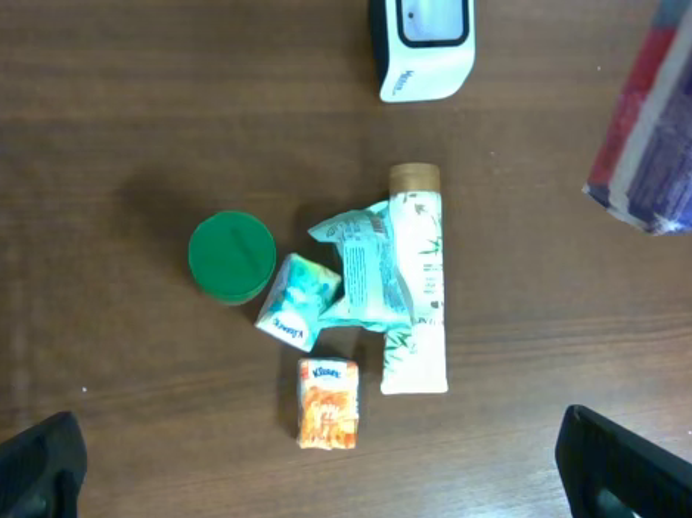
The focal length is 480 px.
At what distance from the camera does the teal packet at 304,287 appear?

From the lens, the teal packet at 304,287 is about 419 millimeters away.

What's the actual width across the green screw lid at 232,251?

The breadth of the green screw lid at 232,251 is about 63 millimeters.

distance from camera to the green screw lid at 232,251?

Measured from the camera, the green screw lid at 232,251 is 362 millimeters away.

